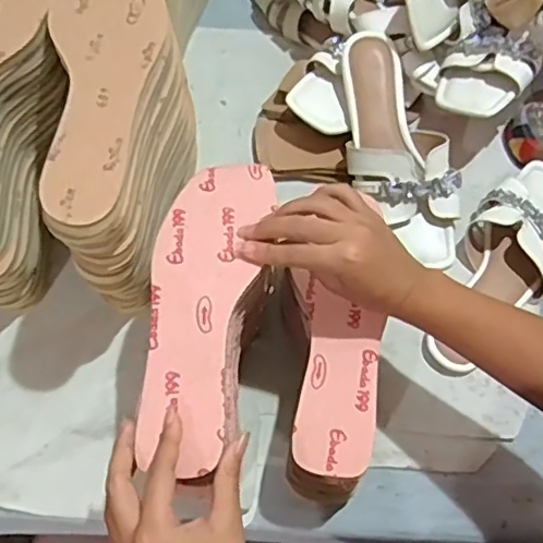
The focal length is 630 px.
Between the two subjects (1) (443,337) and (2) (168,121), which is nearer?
(1) (443,337)

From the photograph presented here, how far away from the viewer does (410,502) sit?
1.691 feet

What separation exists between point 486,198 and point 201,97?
33.7cm

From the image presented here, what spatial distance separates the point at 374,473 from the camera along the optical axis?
1.728ft

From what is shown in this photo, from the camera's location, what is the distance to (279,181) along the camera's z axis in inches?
25.52

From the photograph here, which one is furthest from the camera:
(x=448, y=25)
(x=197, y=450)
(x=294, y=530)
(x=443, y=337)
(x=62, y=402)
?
(x=448, y=25)

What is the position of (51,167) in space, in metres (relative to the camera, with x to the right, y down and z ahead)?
(-0.142, -0.067, 0.423)

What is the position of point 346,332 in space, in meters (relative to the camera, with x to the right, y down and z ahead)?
(0.059, 0.048, 0.488)

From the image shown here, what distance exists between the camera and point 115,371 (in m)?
0.58

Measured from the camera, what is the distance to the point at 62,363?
57.9cm

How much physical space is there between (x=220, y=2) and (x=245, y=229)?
1.447 ft

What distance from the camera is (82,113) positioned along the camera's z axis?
44.0 cm

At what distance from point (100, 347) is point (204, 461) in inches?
8.37

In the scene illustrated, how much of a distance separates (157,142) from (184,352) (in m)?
0.18

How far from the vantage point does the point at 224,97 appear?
0.72 m

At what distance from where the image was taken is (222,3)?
2.570ft

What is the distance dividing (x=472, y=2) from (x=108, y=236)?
433 millimetres

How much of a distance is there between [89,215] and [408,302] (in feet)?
0.74

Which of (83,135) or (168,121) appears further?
(168,121)

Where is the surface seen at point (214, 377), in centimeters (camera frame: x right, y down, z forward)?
(-3.7, 7.1, 42.0)

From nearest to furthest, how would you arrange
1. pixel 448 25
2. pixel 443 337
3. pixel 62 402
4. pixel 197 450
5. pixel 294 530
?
pixel 197 450, pixel 443 337, pixel 294 530, pixel 62 402, pixel 448 25

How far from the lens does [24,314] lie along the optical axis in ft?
1.97

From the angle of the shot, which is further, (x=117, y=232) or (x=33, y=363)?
(x=33, y=363)
